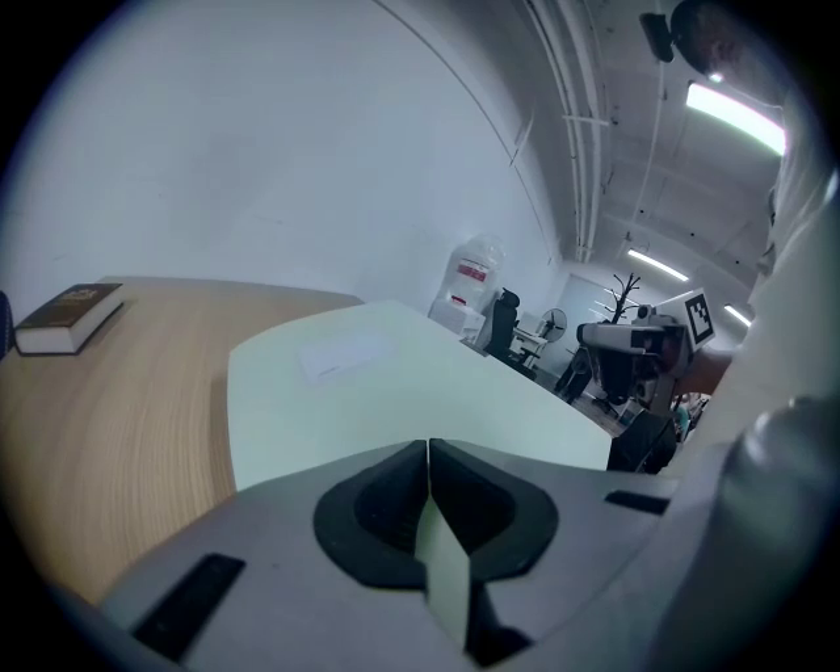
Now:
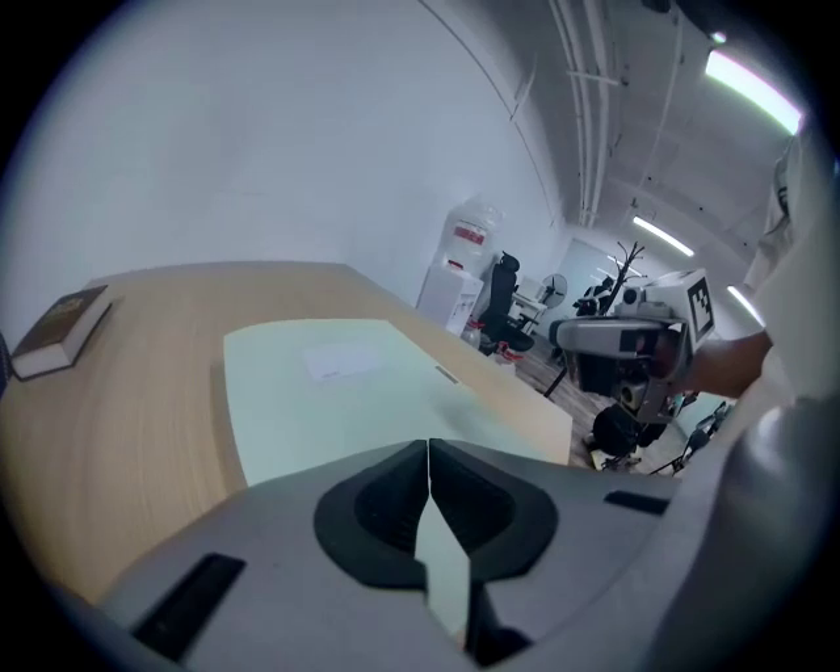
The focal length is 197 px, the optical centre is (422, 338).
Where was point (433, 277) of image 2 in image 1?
[437, 312]
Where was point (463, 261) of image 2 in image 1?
[466, 297]
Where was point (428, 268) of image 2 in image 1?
[432, 303]
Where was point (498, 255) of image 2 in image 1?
[498, 291]
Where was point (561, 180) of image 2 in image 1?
[557, 219]
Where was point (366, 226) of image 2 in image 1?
[376, 260]
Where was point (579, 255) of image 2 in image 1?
[577, 290]
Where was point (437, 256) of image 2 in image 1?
[441, 292]
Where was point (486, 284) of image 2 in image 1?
[487, 319]
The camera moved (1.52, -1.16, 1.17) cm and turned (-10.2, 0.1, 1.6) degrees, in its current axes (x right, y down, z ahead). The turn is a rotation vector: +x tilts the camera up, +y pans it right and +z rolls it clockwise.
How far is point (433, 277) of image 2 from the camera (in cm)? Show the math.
In image 1: (437, 312)
Lens distortion: small
Without the rotation = (437, 312) rotated by (10.2, -0.1, -1.6) degrees = (436, 275)
Parallax in x = 436 - 433 = 3 px, too small to triangulate
Estimated depth: about 127.9 cm
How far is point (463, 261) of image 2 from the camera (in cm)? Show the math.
In image 1: (466, 297)
Lens distortion: small
Without the rotation = (466, 297) rotated by (10.2, -0.1, -1.6) degrees = (466, 257)
Parallax in y = 257 - 261 = -4 px, too small to triangulate
Estimated depth: about 120.7 cm
